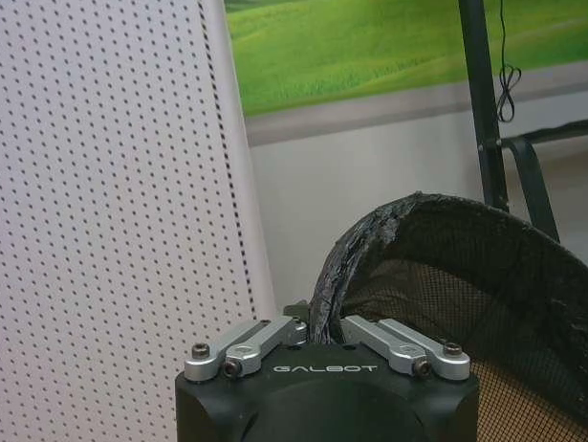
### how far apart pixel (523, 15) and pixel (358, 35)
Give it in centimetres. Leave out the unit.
46.9

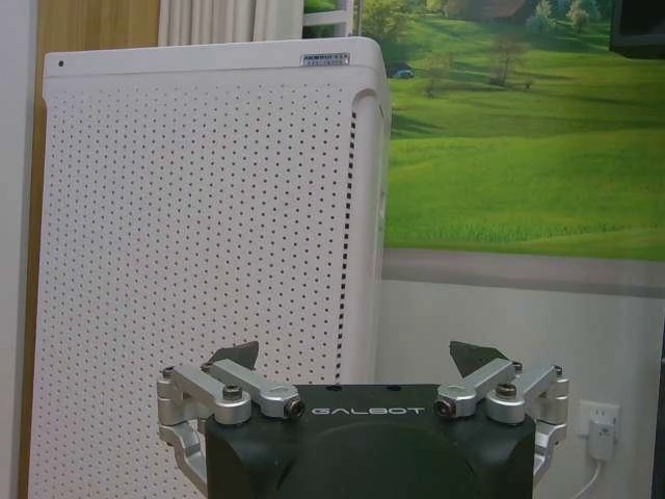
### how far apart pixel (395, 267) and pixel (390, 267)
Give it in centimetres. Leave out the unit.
1.4

